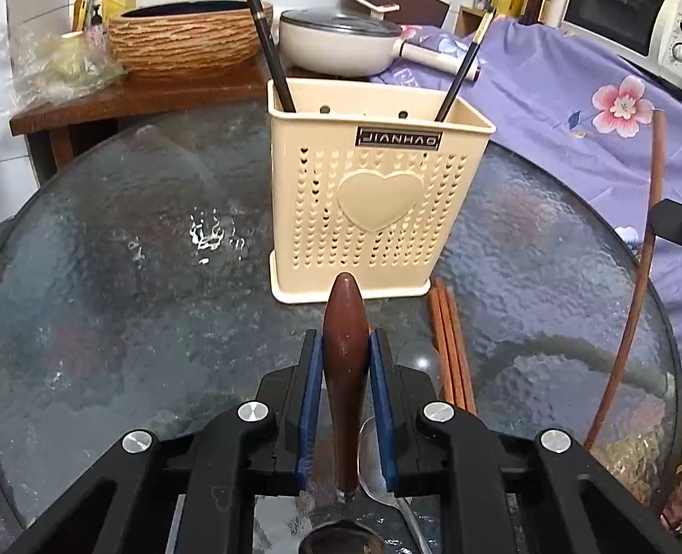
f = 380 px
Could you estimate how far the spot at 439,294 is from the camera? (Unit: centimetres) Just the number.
31.4

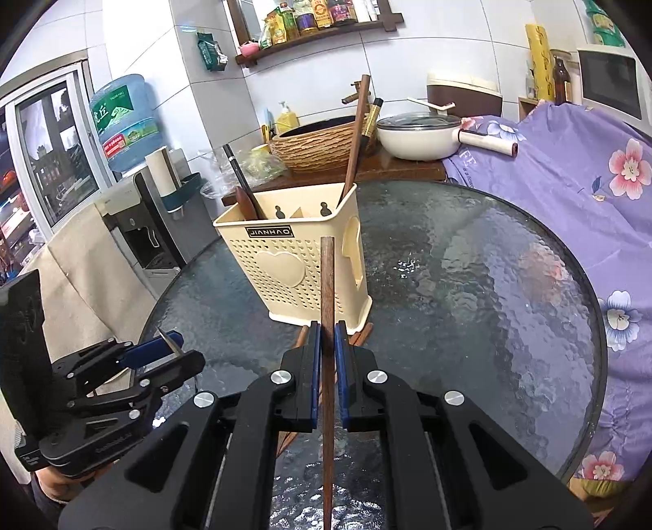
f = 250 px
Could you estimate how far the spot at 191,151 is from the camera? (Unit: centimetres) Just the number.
83.1

